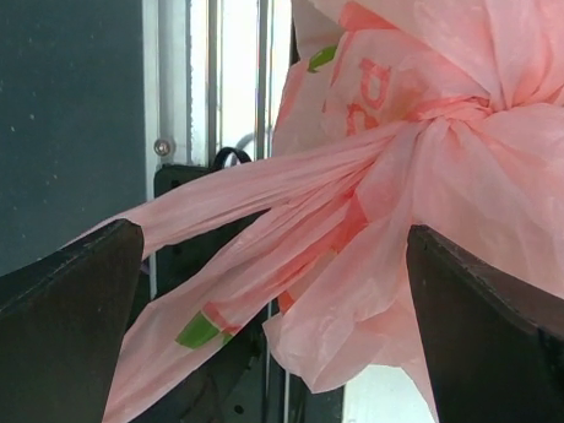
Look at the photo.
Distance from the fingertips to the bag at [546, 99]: 99 mm.
